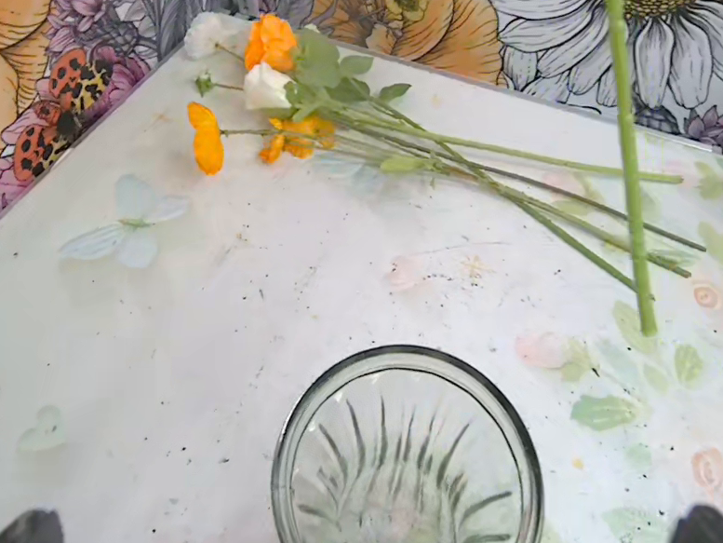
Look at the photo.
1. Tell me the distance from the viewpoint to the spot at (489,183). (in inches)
24.7
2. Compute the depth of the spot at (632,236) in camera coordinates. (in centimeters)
55.6
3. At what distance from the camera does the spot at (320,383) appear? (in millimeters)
259
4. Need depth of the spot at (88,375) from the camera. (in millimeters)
498
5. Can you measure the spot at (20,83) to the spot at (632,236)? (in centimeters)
57.9
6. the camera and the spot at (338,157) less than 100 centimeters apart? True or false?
true
